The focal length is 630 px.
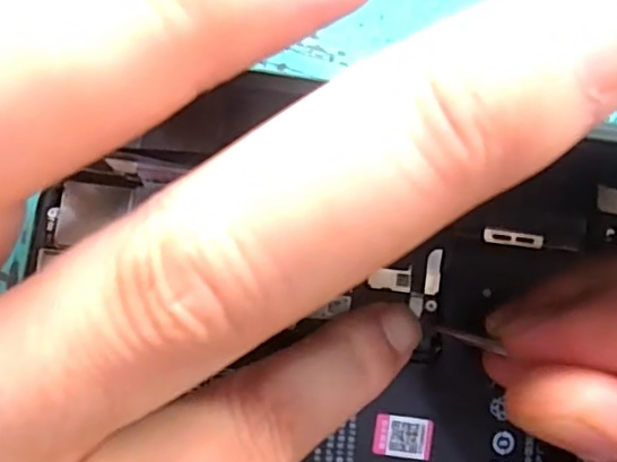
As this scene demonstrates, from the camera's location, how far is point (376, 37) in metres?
0.151

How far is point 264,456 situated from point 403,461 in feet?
0.152

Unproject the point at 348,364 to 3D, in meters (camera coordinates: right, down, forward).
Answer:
(0.008, 0.025, 0.115)

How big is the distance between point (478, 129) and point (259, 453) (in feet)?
0.205

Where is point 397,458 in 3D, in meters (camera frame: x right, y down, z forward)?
(0.019, 0.048, 0.132)

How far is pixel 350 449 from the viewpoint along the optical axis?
131 millimetres

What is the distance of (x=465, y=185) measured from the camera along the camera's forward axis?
60mm

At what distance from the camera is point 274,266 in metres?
0.059

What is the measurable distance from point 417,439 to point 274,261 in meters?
0.089

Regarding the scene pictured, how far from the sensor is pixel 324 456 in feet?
0.428

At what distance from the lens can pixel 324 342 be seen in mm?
116

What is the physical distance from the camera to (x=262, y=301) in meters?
0.060

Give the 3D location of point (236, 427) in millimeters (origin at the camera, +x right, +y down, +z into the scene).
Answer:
(-11, 30, 95)

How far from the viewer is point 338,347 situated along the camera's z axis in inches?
4.57

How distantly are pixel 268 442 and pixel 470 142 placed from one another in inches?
2.40

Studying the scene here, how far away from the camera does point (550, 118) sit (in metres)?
0.060
